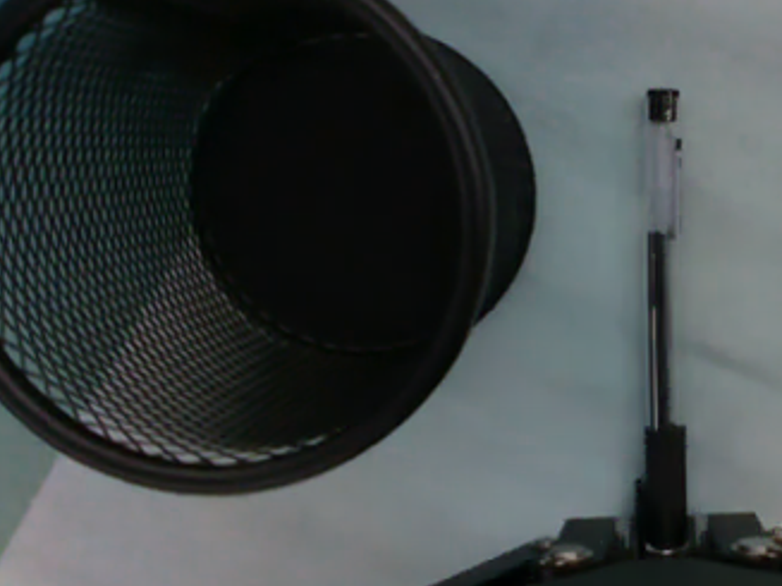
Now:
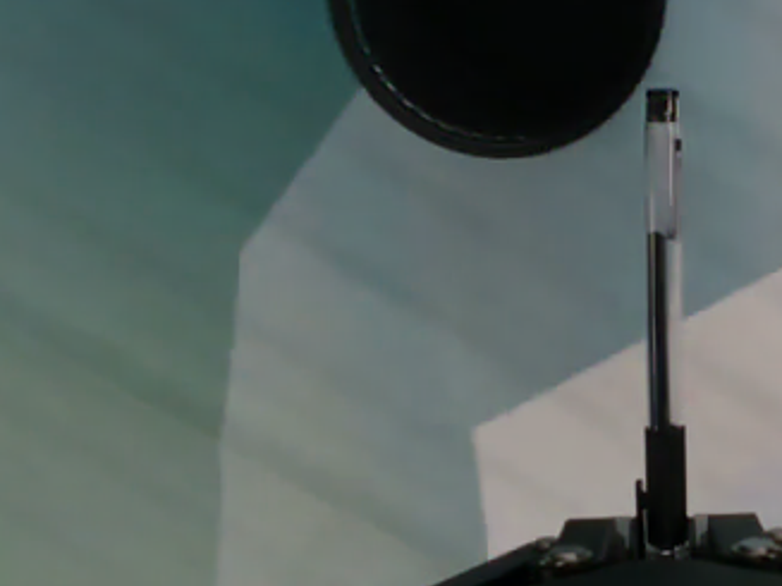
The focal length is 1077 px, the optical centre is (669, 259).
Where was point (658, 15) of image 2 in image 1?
[464, 218]
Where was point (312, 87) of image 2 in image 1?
hidden
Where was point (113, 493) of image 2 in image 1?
out of view
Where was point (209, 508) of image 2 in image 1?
out of view
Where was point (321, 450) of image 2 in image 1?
out of view
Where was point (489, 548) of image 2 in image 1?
out of view
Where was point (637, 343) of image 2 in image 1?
out of view
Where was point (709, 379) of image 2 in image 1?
out of view
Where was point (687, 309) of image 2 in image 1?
out of view
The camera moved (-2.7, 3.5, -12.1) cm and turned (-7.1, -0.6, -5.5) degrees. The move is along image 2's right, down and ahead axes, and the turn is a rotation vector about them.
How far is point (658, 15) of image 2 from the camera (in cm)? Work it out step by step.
In image 1: (464, 218)
Lens distortion: small
Corrected for the turn = (464, 218) rotated by (7.1, 0.6, 5.5) degrees = (484, 64)
Disparity in x = 484 − 658 = -174 px
Pixels from centre = 484 − 669 = -185 px
Depth = (focal length × move right − pixels from centre × move ahead) / disparity = (1077 × (-2.7) − (-185) × (-12.1)) / (-174) = (-2907.9 − 2238.5) / (-174) = -5146.4 / (-174) = 29.6 cm
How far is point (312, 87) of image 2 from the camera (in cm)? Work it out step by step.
In image 1: hidden, so can't triangulate
Depth by eye ≈ 39.1 cm
